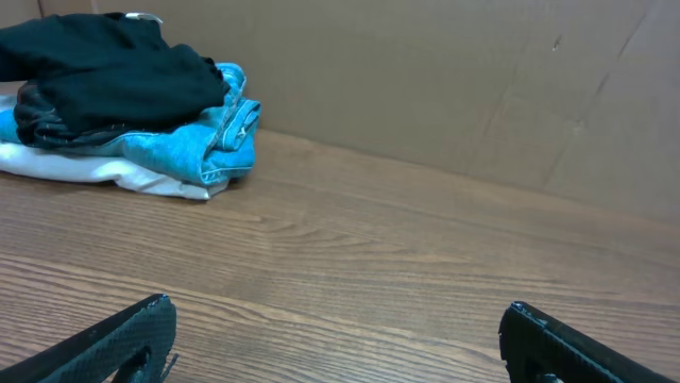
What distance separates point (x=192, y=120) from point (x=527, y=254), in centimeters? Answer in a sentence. A straight line from point (x=192, y=120) to point (x=527, y=254) would be 44.7 cm long.
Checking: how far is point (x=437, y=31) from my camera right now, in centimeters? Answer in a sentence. Point (x=437, y=31) lies at roughly 51.2 cm from the camera.
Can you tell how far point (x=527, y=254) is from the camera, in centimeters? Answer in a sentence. The camera sees point (x=527, y=254) at a depth of 44.9 cm.
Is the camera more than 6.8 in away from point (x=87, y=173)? yep
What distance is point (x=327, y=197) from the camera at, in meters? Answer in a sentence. Point (x=327, y=197) sits 0.463 m from the camera.
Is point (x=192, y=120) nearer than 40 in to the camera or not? yep
